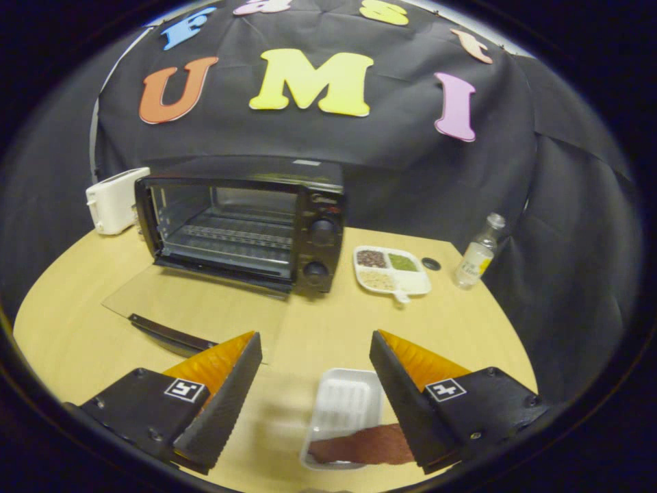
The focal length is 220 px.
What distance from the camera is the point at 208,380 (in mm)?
73

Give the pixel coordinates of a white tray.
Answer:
[345,414]

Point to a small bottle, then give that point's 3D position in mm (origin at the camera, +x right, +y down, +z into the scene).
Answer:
(478, 255), at (312, 19, 380)

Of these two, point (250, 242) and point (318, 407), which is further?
point (250, 242)

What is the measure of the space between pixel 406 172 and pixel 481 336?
553mm

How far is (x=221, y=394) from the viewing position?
6.5 centimetres

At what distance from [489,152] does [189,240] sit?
95.1 cm

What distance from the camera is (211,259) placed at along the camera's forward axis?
34.1 cm

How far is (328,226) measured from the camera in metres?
0.264

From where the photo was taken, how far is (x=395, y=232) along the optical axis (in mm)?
724

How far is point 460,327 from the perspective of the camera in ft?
1.048

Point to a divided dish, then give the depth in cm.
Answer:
(391, 270), 41.8 cm

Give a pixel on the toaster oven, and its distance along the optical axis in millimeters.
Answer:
(247, 229), 428 millimeters

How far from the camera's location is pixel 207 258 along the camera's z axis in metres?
0.342

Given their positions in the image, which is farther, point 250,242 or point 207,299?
point 250,242

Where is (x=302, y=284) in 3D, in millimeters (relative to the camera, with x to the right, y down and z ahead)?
(-39, 65, 325)

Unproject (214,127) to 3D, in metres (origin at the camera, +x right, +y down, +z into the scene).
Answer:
(-0.341, -0.422, 0.507)

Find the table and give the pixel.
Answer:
[72, 329]

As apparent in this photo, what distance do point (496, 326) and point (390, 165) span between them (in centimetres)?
56.9

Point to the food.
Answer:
(363, 446)

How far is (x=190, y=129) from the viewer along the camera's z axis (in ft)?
1.623
